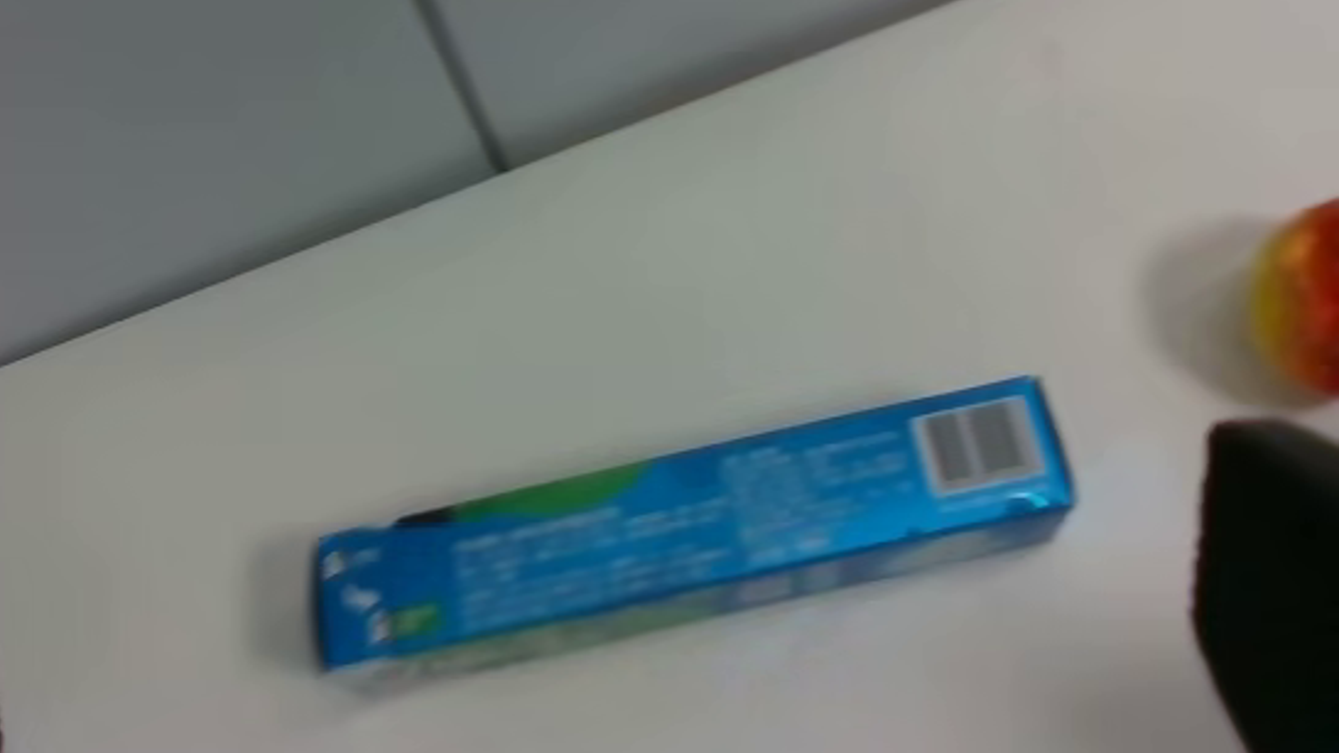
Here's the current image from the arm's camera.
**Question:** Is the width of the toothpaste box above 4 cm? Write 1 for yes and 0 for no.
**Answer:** 1

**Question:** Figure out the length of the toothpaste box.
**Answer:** Around 23.1 cm.

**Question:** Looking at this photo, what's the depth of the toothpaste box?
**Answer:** Around 45.3 cm.

